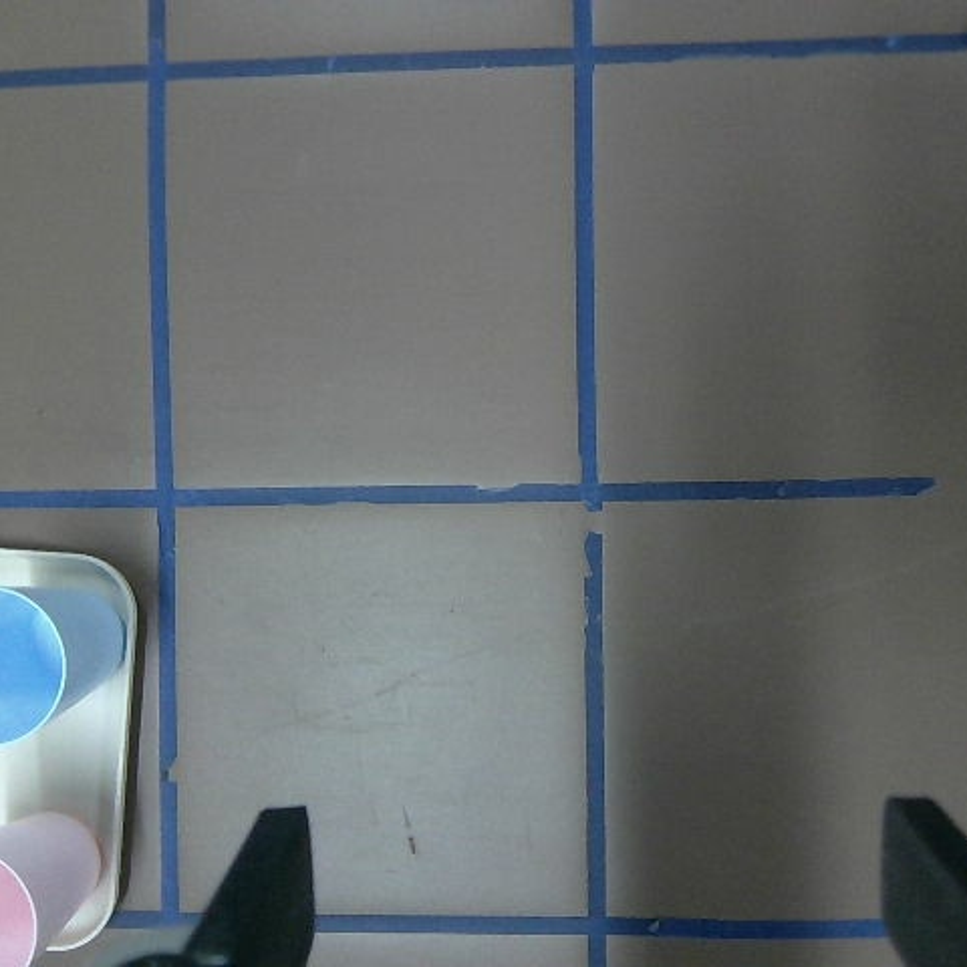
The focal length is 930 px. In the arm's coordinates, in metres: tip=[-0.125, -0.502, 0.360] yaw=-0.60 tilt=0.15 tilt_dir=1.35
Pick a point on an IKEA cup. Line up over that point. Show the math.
IKEA cup: at (5, 655)
Going straight down, the gripper lands at: (577, 608)
Offset right in the picture ≈ -0.304 m
Offset up in the picture ≈ -0.020 m
Picture right, in the arm's axes = (cos(yaw), sin(yaw)) = (cos(-0.60), sin(-0.60)) = (0.825, -0.565)
Picture up, in the arm's axes = (-sin(yaw), cos(yaw)) = (0.565, 0.825)
Move = offset right * picture right + offset up * picture up = -0.304 * (0.825, -0.565) + (-0.020) * (0.565, 0.825) = (-0.262, 0.155) m
Goal = tip + move = (-0.125, -0.502) + (-0.262, 0.155) = (-0.387, -0.347) m
Length of the move = sqrt((-0.262)^2 + 0.155^2) = 0.304 m
Lined up before the move (within 0.02 m)? 0.304 >= 0.02, so no
